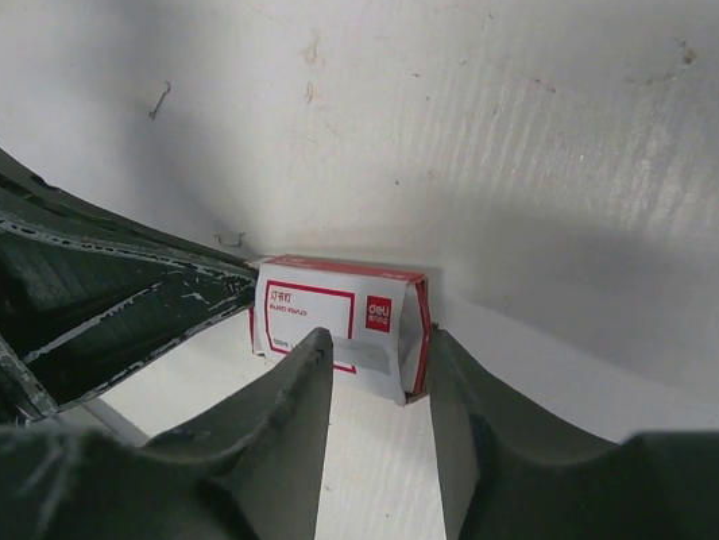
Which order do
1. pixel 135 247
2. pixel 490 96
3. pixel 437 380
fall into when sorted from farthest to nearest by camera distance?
pixel 135 247, pixel 490 96, pixel 437 380

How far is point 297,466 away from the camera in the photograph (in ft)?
0.290

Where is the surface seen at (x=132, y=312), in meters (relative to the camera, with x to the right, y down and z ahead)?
(-0.078, 0.015, 0.185)

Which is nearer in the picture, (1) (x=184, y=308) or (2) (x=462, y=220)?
(2) (x=462, y=220)

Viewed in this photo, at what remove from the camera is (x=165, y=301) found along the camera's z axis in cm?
18.9

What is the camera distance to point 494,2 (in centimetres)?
14.1

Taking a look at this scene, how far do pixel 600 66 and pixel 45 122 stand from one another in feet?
0.944

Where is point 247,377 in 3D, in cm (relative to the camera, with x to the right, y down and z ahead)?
(-4.8, 4.6, 22.9)

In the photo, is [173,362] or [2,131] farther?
[2,131]

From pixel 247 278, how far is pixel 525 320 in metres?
0.102

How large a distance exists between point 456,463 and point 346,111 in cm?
12.4

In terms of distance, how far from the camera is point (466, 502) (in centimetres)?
7.9

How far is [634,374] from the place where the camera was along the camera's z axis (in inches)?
5.30

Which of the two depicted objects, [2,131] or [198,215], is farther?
[2,131]

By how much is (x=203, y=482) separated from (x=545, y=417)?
58mm

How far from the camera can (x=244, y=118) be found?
0.204 m

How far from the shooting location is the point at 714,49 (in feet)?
0.373

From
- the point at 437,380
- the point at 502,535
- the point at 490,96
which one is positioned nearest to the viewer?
the point at 502,535

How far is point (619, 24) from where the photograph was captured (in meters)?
0.124

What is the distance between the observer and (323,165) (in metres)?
0.185

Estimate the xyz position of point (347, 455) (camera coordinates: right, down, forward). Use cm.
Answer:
(-0.5, 7.2, 20.1)

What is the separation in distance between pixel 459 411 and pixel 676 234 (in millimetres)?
77

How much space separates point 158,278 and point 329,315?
0.063 m
